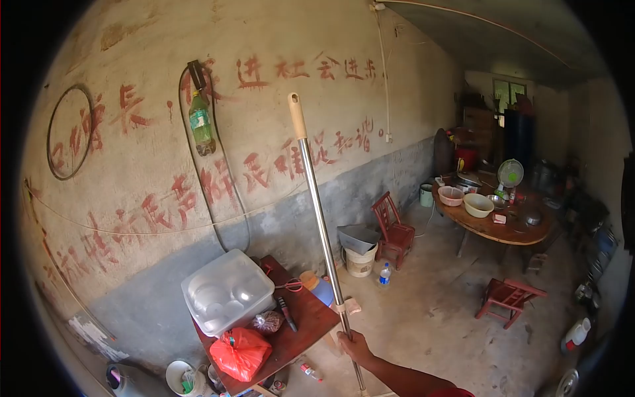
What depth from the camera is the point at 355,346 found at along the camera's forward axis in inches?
16.93

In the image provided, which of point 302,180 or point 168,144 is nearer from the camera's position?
point 168,144

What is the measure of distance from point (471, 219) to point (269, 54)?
6.337ft

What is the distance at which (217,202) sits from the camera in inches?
38.99

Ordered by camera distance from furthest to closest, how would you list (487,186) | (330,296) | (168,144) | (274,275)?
(487,186), (330,296), (274,275), (168,144)

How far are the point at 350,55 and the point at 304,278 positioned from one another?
172.8 cm

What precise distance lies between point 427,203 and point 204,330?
304.7cm

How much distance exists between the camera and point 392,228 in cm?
198.9

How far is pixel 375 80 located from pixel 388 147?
715mm

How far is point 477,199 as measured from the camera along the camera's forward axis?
1.531m

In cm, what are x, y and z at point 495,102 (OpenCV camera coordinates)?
(429.5, -260.3, 341.1)

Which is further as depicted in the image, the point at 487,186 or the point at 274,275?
the point at 487,186

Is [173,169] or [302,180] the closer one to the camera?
[173,169]

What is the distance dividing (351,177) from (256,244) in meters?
0.958

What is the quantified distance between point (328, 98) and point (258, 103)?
0.552 meters

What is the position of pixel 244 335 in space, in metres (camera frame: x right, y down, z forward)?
(-0.366, 0.573, 0.690)

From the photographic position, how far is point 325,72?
1229mm

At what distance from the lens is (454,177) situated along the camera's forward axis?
5.851 ft

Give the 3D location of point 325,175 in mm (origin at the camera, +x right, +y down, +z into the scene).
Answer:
(-25, -210, 1493)

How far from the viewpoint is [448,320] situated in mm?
1281

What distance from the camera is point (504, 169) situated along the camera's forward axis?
1460mm

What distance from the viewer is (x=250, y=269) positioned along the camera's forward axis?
0.916 meters

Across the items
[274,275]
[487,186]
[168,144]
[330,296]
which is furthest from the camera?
[487,186]
